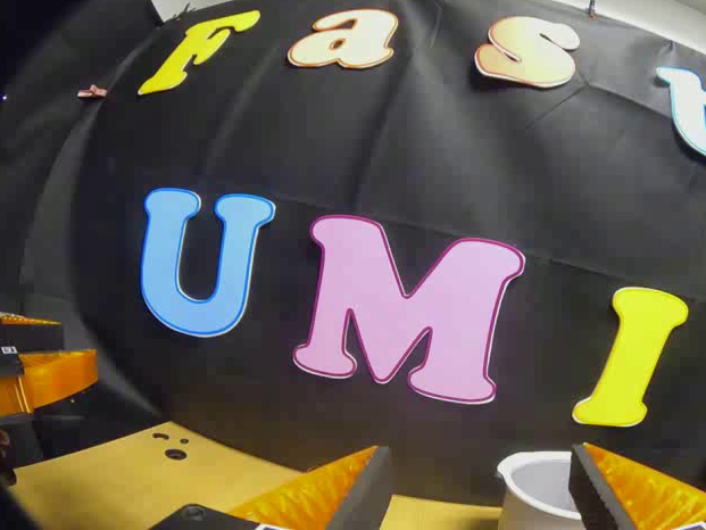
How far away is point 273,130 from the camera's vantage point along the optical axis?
66.4cm

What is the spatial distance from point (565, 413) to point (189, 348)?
2.443ft

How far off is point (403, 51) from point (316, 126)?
0.25 metres

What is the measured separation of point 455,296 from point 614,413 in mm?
396

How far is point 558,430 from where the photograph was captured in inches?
20.13

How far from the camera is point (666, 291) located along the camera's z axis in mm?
467

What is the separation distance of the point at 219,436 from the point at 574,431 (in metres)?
0.74

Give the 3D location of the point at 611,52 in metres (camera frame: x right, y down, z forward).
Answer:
(0.487, -0.557, 0.515)

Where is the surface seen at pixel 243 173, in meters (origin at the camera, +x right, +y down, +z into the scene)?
(-0.224, -0.197, 0.670)

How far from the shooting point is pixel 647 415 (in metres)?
0.46

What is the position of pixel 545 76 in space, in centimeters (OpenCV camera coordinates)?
(32.9, -43.3, 55.1)

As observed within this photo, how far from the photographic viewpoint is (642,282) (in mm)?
482

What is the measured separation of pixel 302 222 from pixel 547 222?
16.41 inches

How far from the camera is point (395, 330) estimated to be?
58.0 centimetres

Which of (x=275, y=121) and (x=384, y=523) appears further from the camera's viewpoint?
(x=275, y=121)

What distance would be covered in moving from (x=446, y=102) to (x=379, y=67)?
166 mm

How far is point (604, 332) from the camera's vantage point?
1.635 feet

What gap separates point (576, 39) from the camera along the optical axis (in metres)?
0.54

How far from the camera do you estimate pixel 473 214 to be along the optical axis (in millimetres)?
561
